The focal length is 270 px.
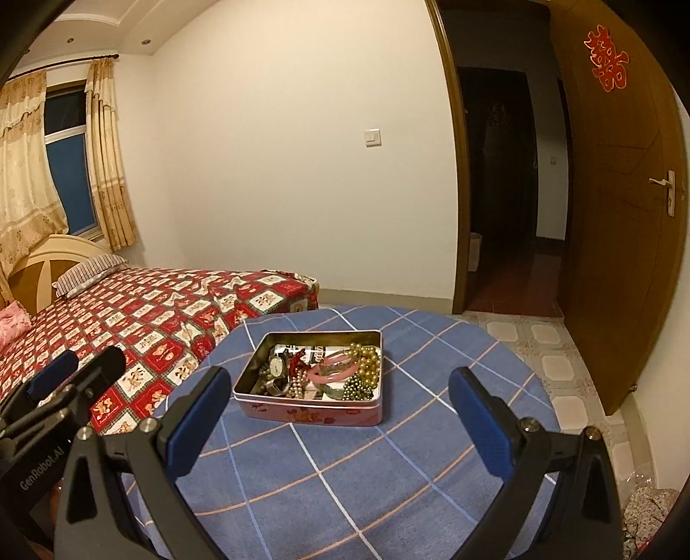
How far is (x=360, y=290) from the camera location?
5.659 ft

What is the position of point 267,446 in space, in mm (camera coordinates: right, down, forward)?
(-89, 194, 288)

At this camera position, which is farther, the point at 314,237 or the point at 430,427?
the point at 314,237

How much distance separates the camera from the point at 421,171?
48.84 inches

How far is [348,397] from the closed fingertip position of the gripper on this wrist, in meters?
0.23

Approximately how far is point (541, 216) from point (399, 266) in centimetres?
223.7

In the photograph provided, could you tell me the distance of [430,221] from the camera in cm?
135.2

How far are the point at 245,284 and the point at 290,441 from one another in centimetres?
56.0

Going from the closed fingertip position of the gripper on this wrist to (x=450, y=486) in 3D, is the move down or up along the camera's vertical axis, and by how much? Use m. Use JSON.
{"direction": "down", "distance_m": 0.166}

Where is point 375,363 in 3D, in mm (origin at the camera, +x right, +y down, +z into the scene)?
(57, 104, 382)

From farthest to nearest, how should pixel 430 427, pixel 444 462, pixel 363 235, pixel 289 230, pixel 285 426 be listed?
1. pixel 289 230
2. pixel 363 235
3. pixel 285 426
4. pixel 430 427
5. pixel 444 462

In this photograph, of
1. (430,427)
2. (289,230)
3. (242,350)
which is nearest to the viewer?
(430,427)

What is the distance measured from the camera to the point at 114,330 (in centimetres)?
62.6

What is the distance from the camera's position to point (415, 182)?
1.28 meters

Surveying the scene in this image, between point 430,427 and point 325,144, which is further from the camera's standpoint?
point 325,144

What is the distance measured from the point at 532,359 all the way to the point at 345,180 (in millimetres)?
1430

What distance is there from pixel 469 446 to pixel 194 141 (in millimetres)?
2357

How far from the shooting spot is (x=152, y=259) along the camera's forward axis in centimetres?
201.4

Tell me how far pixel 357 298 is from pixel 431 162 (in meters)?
0.98

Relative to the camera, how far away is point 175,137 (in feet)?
5.43

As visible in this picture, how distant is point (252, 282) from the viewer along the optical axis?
0.78 metres

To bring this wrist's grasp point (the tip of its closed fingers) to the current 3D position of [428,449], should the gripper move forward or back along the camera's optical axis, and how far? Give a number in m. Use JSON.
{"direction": "forward", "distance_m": 0.126}

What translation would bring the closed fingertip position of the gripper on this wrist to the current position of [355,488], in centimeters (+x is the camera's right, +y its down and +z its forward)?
(1.9, 17.2, 9.8)

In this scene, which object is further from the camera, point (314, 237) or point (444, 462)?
point (314, 237)

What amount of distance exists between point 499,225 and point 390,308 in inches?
107.72

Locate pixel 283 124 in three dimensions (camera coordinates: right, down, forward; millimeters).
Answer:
(-329, -1049, 1366)

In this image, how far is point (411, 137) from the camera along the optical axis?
1.17m
